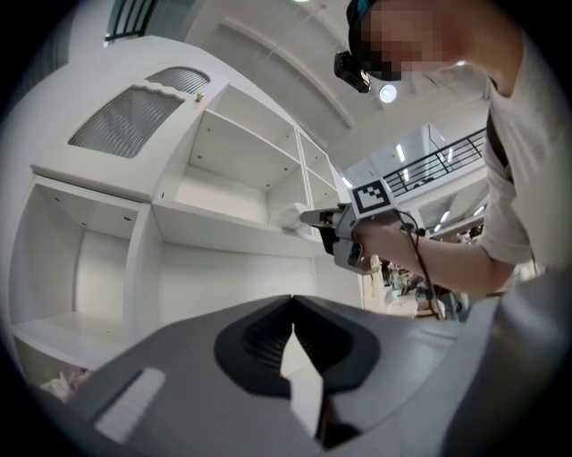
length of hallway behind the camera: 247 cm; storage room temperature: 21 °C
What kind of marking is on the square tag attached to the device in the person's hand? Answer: A black-and-white blocky marker pattern
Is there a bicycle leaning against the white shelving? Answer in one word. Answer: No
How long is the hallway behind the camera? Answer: 247 cm
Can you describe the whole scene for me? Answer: A fisheye view shows a person in a light short-sleeved top holding a gripper device beside a white shelving unit with open compartments. Dark gripper fingers holding something white are in the foreground. Behind is a bright indoor space with a high ceiling, lights and a dark railing.
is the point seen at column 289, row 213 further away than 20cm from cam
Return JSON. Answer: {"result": true}
